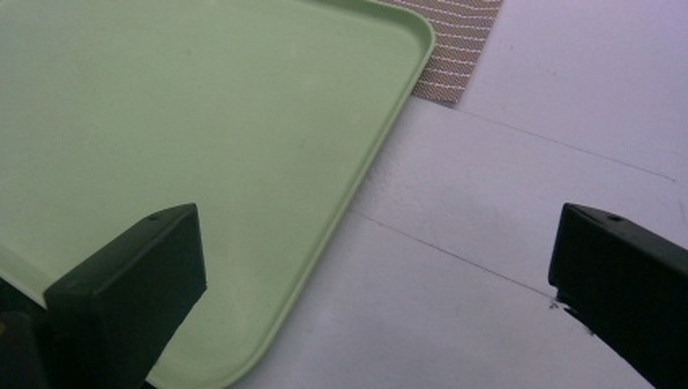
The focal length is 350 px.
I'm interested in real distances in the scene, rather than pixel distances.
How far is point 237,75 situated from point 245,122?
4.4cm

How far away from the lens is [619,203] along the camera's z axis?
0.612 ft

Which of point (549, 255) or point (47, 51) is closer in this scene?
point (549, 255)

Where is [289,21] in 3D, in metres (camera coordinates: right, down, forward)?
(-0.041, -0.132, 0.270)

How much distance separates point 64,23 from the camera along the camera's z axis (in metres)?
0.291

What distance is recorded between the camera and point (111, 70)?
0.260 metres

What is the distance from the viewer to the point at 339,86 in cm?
23.5

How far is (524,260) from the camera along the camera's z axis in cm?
17.6

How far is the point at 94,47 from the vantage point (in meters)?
0.273

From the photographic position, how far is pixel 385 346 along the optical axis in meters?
0.161

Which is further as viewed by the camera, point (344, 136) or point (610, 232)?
point (344, 136)

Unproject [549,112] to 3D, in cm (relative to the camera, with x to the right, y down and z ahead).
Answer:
(12.8, -5.1, 21.7)

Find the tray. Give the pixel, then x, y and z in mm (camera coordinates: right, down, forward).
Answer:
(202, 104), at (-95, -60, 236)

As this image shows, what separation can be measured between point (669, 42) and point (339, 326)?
28.4 centimetres

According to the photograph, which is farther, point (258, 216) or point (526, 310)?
point (258, 216)

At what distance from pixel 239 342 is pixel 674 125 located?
0.886 ft

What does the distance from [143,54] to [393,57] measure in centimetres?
18.8

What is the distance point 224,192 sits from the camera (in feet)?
0.667
